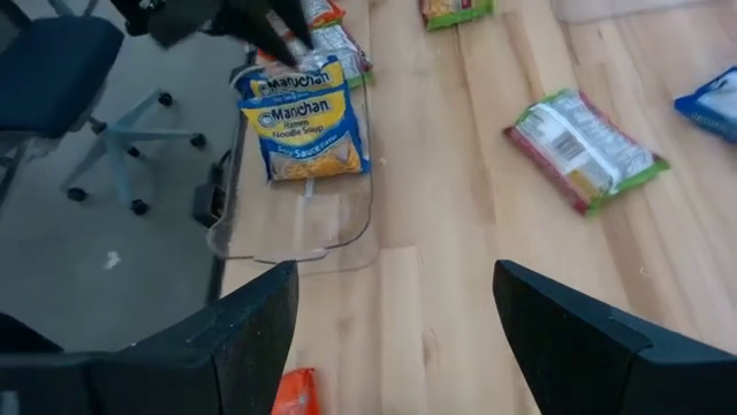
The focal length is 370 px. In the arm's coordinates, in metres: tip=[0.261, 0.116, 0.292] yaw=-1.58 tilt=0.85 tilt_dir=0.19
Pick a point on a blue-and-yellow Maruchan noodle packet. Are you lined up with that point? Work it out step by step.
Blue-and-yellow Maruchan noodle packet: at (302, 137)
Spot straight below the gripper: (439, 363)
Gap right in the picture ~ -0.140 m
Gap up in the picture ~ 0.250 m
Picture right, in the arm's axes = (cos(yaw), sin(yaw)) = (cos(-1.58), sin(-1.58)) = (-0.009, -1.000)
Picture up, in the arm's axes = (-sin(yaw), cos(yaw)) = (1.000, -0.009)
Move = gap right * picture right + gap up * picture up = -0.140 * (-0.009, -1.000) + 0.250 * (1.000, -0.009) = (0.251, 0.138) m
New position = tip + move = (0.261, 0.116) + (0.251, 0.138) = (0.512, 0.254) m
Length of the move = sqrt(0.251**2 + 0.138**2) = 0.286 m
Lined up (within 0.02 m)? 0.286 >= 0.02, so no
